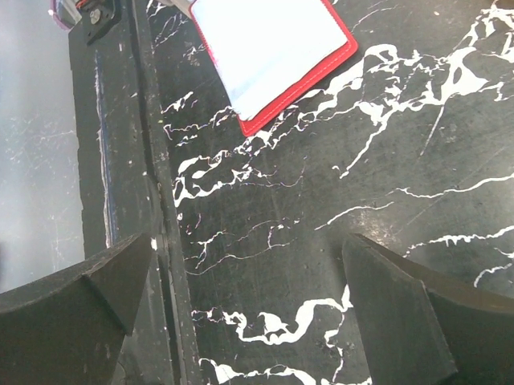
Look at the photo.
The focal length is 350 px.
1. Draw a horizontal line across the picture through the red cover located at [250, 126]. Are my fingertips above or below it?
below
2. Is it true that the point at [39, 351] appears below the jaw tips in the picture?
yes
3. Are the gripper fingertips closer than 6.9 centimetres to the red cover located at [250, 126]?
no
